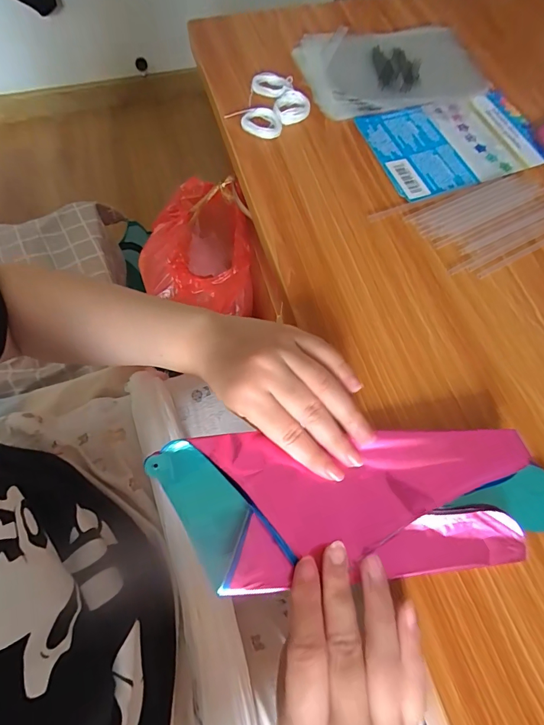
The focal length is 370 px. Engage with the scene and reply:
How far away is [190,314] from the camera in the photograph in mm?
301

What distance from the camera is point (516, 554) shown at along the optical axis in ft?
0.75

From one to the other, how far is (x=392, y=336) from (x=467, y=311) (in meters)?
0.07

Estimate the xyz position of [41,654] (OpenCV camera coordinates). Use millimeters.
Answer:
(-137, 173, 220)

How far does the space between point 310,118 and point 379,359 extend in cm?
28.3

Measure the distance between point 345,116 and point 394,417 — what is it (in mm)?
330

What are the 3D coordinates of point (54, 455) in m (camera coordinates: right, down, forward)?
(-0.240, 0.103, 0.410)

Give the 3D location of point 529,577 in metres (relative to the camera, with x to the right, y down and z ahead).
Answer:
(0.163, 0.136, 0.236)

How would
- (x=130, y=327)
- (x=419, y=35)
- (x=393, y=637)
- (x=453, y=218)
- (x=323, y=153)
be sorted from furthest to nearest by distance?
1. (x=419, y=35)
2. (x=323, y=153)
3. (x=453, y=218)
4. (x=130, y=327)
5. (x=393, y=637)

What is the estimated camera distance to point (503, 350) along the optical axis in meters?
0.30

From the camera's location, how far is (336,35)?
0.46 meters

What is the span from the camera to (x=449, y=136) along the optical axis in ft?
1.30

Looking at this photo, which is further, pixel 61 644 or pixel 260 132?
pixel 260 132

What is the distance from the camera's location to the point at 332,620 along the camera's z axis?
20.4cm

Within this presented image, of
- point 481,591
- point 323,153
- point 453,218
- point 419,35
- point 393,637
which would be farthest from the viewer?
point 419,35

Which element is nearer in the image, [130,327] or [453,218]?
[130,327]

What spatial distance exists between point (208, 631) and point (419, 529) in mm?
280

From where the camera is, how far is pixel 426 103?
0.41 m

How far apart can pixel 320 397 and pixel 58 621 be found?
0.22 meters

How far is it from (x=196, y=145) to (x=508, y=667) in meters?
1.79

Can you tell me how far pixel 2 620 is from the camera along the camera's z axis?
0.21 metres

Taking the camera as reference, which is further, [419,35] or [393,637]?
[419,35]

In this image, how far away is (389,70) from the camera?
0.43 m
